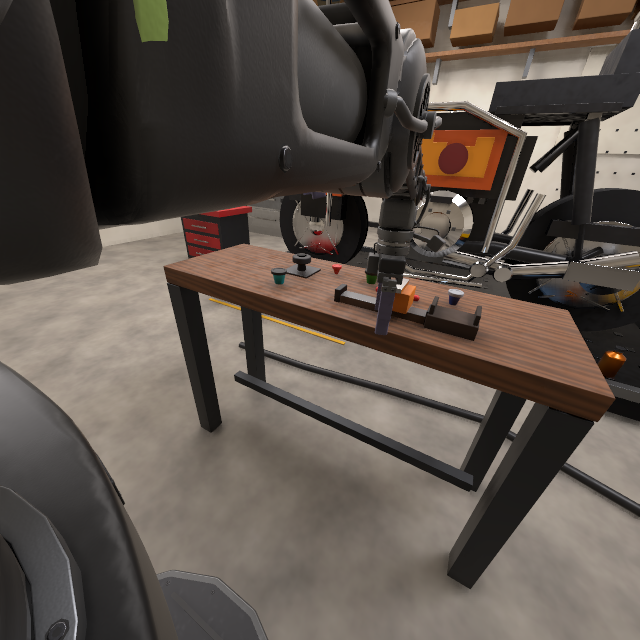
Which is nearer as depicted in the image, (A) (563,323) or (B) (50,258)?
(B) (50,258)

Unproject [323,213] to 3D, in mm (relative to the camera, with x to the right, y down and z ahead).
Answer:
(32, -974, 2554)

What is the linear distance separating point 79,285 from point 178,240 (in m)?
1.888

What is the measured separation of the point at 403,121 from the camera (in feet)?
0.466

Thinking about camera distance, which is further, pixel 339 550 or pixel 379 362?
pixel 379 362

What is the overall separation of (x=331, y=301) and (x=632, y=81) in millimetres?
2037

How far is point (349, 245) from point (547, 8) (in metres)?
4.189

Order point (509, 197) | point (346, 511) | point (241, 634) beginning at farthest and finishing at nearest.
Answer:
point (509, 197) > point (346, 511) > point (241, 634)

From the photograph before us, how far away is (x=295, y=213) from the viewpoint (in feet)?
9.229

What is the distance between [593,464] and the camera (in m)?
1.260

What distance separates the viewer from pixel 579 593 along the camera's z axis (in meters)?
0.867

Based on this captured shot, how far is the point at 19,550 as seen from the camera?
10.0 centimetres

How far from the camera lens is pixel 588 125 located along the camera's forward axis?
1.542m

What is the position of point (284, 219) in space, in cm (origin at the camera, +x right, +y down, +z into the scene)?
(-37.1, -105.1, 292.0)

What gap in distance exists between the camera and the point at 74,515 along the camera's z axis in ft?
0.442

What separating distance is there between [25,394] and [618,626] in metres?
1.487

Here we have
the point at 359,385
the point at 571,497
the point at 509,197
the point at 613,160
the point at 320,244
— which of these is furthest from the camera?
the point at 613,160

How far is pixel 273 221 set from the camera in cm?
474.6

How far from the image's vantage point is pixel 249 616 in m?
0.617

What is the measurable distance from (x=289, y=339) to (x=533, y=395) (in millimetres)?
1636

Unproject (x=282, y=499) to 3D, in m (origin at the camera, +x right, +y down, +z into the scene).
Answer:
(-0.144, 0.689, 1.072)

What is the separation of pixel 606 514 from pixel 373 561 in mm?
942

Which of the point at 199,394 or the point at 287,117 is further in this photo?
the point at 199,394
